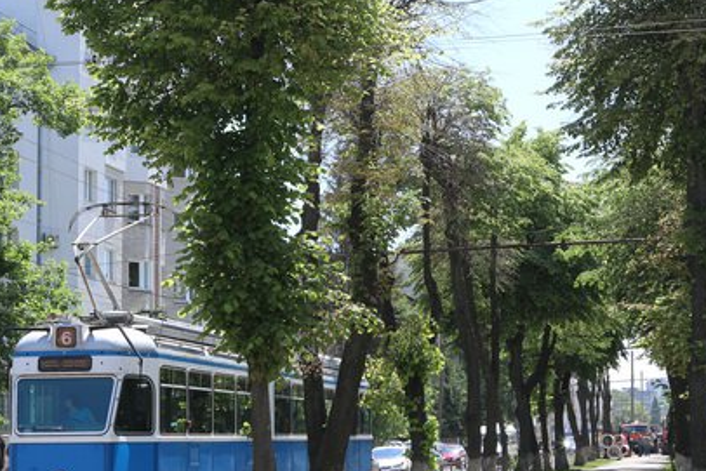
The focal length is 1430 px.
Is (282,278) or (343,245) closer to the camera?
(282,278)

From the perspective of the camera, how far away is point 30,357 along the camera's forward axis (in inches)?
910

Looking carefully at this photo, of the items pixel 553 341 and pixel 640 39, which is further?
pixel 553 341

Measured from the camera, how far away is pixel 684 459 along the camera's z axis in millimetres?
41886

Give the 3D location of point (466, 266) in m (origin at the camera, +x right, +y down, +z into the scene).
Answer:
(3.16, 0.87, 39.62)

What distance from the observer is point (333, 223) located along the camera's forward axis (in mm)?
24056

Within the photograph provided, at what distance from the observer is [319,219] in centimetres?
2375

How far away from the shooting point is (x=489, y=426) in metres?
45.3

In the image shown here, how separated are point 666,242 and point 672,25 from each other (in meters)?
5.02

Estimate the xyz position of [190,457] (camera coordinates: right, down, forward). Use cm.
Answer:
(-278, 381, 2468)

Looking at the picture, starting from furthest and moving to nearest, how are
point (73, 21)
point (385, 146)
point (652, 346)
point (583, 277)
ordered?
point (583, 277) > point (652, 346) > point (385, 146) > point (73, 21)

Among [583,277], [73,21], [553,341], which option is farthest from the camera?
[553,341]

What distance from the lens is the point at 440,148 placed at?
1436 inches

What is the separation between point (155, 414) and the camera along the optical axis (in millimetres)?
23208

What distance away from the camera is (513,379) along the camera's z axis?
52853 millimetres

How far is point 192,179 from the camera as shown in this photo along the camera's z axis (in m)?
19.9

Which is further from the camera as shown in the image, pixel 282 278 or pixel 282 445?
pixel 282 445

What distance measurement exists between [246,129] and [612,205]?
23.3m

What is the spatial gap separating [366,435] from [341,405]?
39.3 feet

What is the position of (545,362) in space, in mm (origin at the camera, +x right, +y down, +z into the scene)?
(7223, 4773, 53545)

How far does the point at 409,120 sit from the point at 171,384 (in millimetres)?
6426

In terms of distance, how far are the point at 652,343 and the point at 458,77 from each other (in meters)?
7.81

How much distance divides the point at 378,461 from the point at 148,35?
142 feet
